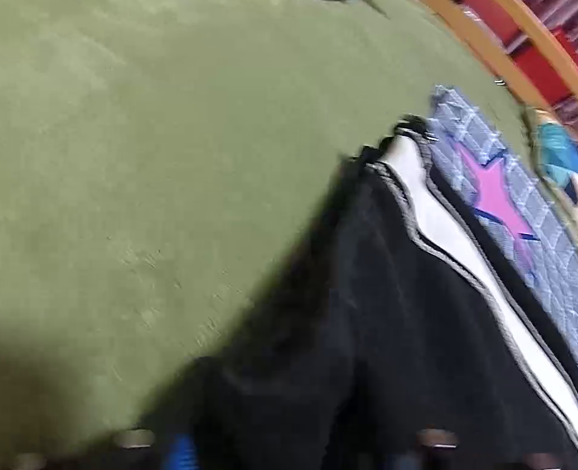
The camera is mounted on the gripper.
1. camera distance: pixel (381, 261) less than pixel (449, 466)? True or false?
false
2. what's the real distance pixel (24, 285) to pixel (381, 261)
Best guess: 12.9cm.
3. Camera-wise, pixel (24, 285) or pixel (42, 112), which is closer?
Pixel (24, 285), I think.
